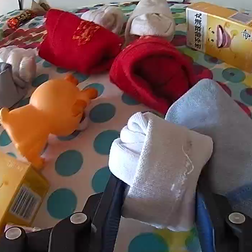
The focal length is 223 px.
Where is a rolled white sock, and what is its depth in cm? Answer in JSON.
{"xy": [162, 163], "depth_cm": 9.2}
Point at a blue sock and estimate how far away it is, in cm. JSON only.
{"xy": [234, 138], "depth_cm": 11.5}
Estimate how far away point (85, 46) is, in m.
0.202
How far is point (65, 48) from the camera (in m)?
0.212
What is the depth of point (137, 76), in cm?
15.0
